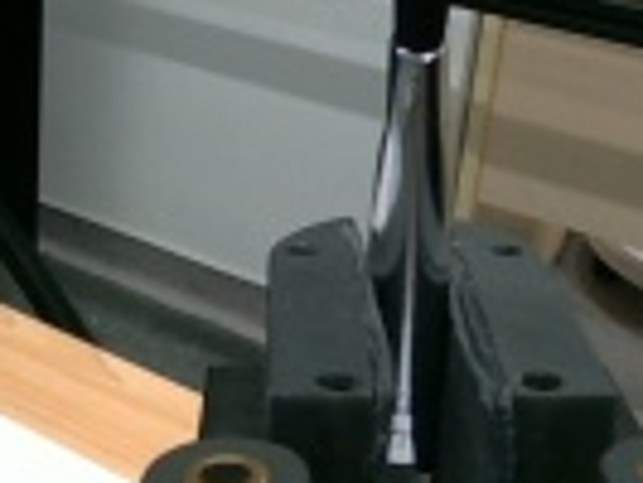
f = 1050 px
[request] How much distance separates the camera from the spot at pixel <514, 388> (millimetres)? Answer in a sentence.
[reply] From where the picture was taken, the spot at pixel <514, 388> is about 77 mm away.
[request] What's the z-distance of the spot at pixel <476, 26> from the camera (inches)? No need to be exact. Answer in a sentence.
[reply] Measured from the camera, the spot at pixel <476, 26> is 56 in away.
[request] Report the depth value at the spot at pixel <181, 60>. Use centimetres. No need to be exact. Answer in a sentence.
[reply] The range from the camera to the spot at pixel <181, 60> is 169 cm.
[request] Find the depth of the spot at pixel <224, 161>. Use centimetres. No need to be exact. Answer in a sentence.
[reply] From where the picture was taken, the spot at pixel <224, 161> is about 172 cm away.
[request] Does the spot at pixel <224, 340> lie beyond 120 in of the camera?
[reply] No.
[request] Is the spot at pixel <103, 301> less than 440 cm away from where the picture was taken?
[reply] Yes.
